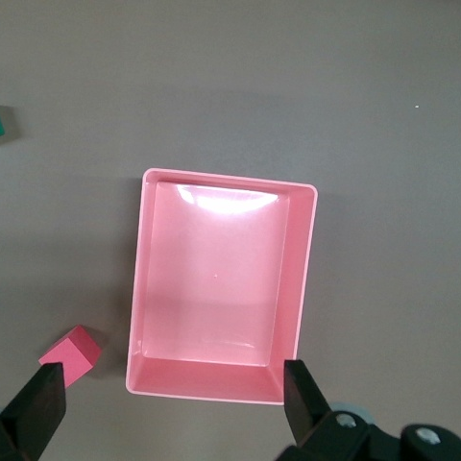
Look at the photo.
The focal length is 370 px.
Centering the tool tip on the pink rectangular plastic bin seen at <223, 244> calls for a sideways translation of 5.4 cm to the right.
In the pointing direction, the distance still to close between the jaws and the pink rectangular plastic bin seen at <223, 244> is 44.6 cm.
